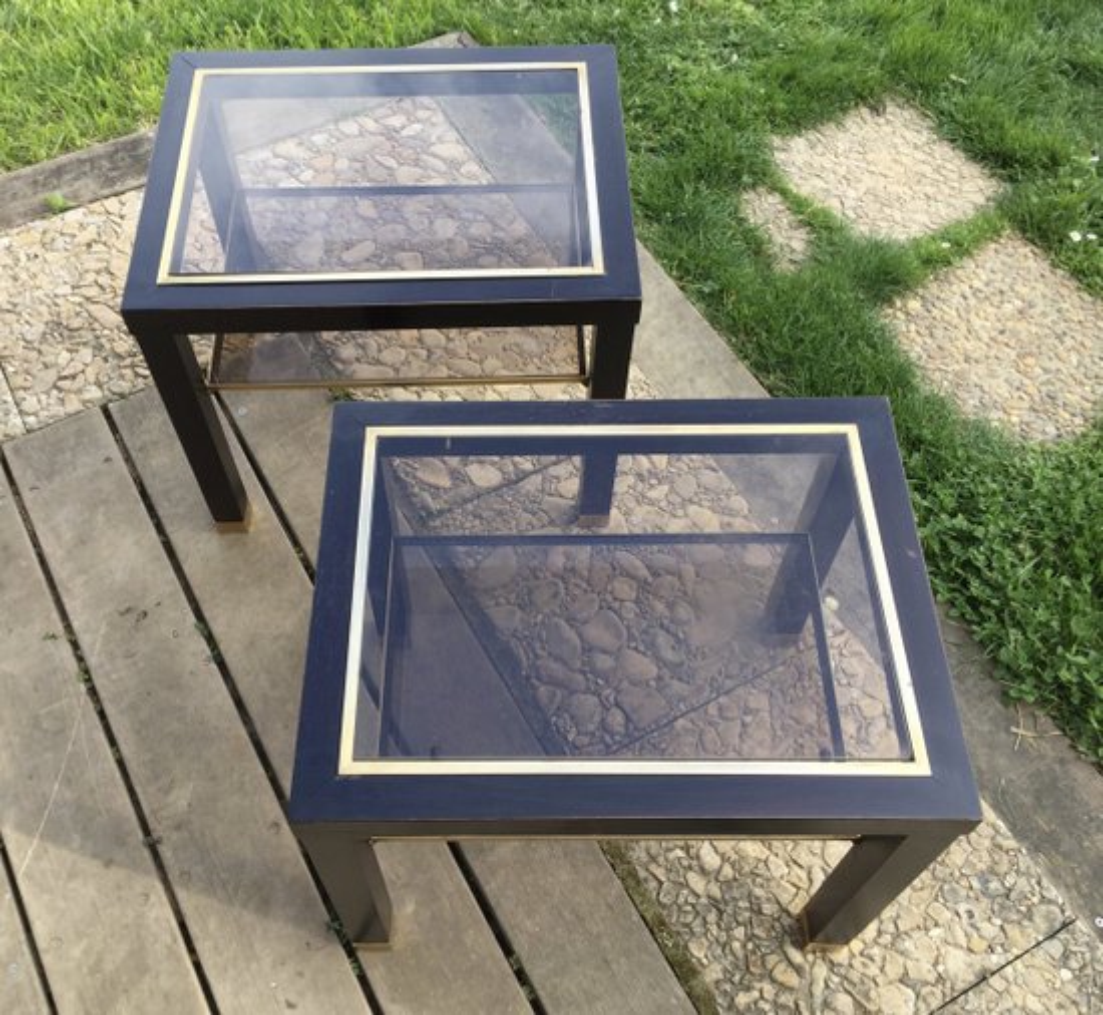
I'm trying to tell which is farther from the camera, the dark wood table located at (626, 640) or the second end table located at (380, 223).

The second end table.

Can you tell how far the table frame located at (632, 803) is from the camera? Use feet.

I'd estimate 4.4 ft.

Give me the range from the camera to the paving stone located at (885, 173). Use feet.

The paving stone located at (885, 173) sits about 8.4 ft away.

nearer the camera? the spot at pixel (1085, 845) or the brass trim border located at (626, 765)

Going with the brass trim border located at (626, 765).

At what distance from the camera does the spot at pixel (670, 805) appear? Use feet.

It's 4.4 ft away.

